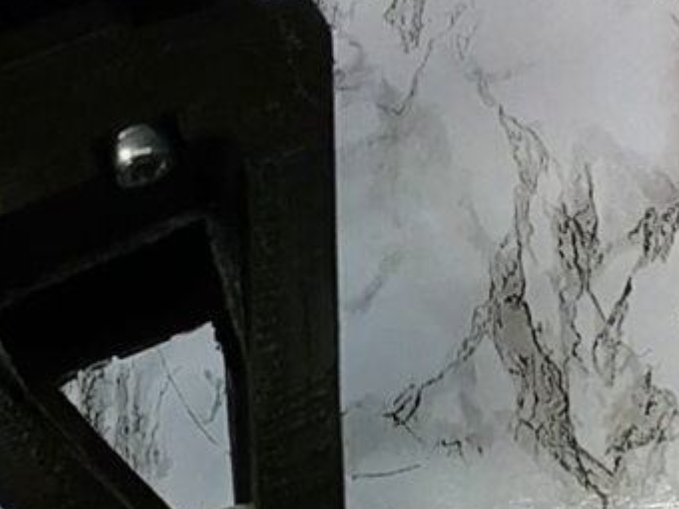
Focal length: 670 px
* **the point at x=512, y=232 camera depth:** 22.0 cm.
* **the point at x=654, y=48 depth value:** 22.6 cm.
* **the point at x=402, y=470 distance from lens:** 20.2 cm.
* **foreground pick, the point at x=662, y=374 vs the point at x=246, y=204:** The point at x=246, y=204.
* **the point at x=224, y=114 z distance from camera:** 6.9 cm.
